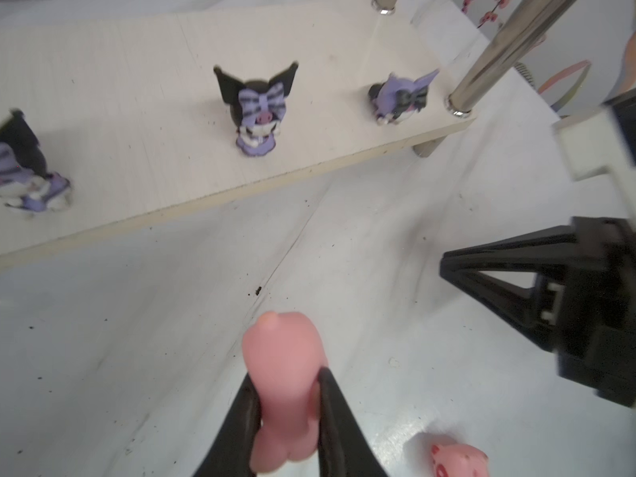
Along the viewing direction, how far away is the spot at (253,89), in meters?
0.163 meters
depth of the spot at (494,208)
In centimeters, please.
35.4 centimeters
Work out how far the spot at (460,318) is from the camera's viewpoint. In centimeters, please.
28.6 centimeters
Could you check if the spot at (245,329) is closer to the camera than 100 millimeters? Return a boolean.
false
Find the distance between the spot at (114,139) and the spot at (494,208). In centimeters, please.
40.7 centimeters
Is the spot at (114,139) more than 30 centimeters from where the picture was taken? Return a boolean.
false
